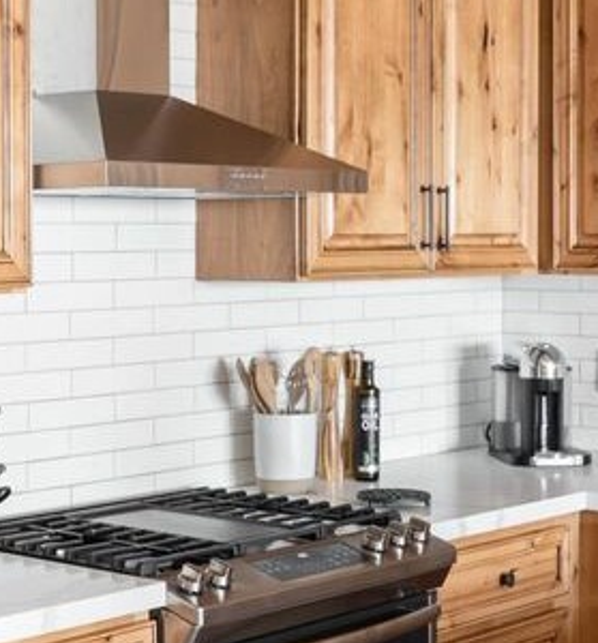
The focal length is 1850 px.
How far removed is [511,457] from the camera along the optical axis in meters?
4.81

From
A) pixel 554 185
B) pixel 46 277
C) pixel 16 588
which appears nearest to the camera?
pixel 16 588

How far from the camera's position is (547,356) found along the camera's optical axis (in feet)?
15.7

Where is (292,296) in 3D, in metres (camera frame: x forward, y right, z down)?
(4.59, -0.02, -0.06)

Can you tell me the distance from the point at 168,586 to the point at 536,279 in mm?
2239

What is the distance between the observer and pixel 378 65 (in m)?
4.27

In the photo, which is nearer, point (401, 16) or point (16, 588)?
point (16, 588)

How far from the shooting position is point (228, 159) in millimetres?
3684

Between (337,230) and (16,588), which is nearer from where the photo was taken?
(16,588)

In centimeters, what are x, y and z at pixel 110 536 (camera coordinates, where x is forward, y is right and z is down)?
(362, -37, 42)

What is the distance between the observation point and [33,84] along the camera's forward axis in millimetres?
3776

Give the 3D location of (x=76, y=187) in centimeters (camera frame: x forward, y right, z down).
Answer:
(347, -42, -25)

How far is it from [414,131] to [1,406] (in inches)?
47.9

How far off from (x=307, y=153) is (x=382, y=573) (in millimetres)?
904

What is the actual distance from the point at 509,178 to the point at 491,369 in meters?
0.59

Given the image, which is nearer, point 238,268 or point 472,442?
point 238,268

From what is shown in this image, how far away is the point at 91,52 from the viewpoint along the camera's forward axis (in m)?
3.72

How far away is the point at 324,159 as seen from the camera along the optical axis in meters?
3.89

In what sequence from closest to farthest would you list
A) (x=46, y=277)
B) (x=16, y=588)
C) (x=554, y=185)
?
1. (x=16, y=588)
2. (x=46, y=277)
3. (x=554, y=185)

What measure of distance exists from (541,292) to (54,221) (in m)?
1.74

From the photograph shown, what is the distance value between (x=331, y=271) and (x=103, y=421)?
0.61m

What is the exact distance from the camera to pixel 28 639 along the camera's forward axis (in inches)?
119

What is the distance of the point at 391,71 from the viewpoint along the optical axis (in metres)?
4.31
